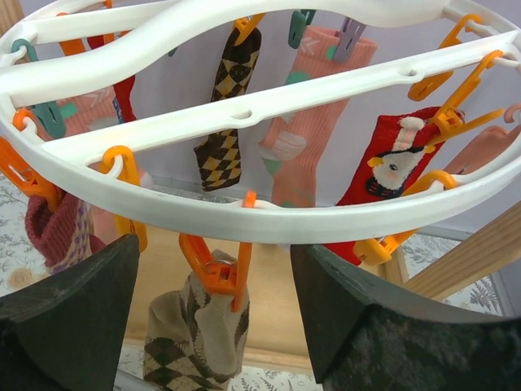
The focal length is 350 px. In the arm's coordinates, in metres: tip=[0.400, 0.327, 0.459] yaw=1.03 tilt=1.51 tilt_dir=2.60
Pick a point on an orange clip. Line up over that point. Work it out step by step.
Orange clip: pixel (225, 285)
Going straight down, the gripper lands at: (213, 242)
Offset right in the picture ≈ 0.011 m
Offset up in the picture ≈ 0.001 m
Picture right, in the arm's axes = (cos(yaw), sin(yaw)) = (cos(1.03), sin(1.03)) = (0.515, 0.857)
Picture up, in the arm's axes = (-sin(yaw), cos(yaw)) = (-0.857, 0.515)
Move = offset right · picture right + offset up · picture up = 0.011 · (0.515, 0.857) + 0.001 · (-0.857, 0.515) = (0.005, 0.010) m
Goal = tip + move = (0.400, 0.327) + (0.005, 0.010) = (0.405, 0.337) m
Length of the move = √(0.005² + 0.010²) = 0.011 m
Lined up already (within 0.02 m)? 0.011 < 0.02, so yes
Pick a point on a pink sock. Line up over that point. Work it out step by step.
Pink sock: pixel (292, 144)
Going straight down, the gripper lands at: (213, 242)
Offset right in the picture ≈ 0.122 m
Offset up in the picture ≈ 0.262 m
Picture right, in the arm's axes = (cos(yaw), sin(yaw)) = (cos(1.03), sin(1.03)) = (0.515, 0.857)
Picture up, in the arm's axes = (-sin(yaw), cos(yaw)) = (-0.857, 0.515)
Move = offset right · picture right + offset up · picture up = 0.122 · (0.515, 0.857) + 0.262 · (-0.857, 0.515) = (-0.162, 0.239) m
Goal = tip + move = (0.400, 0.327) + (-0.162, 0.239) = (0.238, 0.566) m
Length of the move = √((-0.162)² + 0.239²) = 0.289 m
Lined up already (within 0.02 m)? 0.289 ≥ 0.02, so no
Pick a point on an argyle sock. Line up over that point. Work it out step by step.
Argyle sock: pixel (218, 155)
Going straight down, the gripper lands at: (213, 242)
Offset right in the picture ≈ 0.031 m
Offset up in the picture ≈ 0.295 m
Picture right, in the arm's axes = (cos(yaw), sin(yaw)) = (cos(1.03), sin(1.03)) = (0.515, 0.857)
Picture up, in the arm's axes = (-sin(yaw), cos(yaw)) = (-0.857, 0.515)
Move = offset right · picture right + offset up · picture up = 0.031 · (0.515, 0.857) + 0.295 · (-0.857, 0.515) = (-0.237, 0.178) m
Goal = tip + move = (0.400, 0.327) + (-0.237, 0.178) = (0.163, 0.505) m
Length of the move = √((-0.237)² + 0.178²) = 0.296 m
Lined up already (within 0.02 m)? 0.296 ≥ 0.02, so no
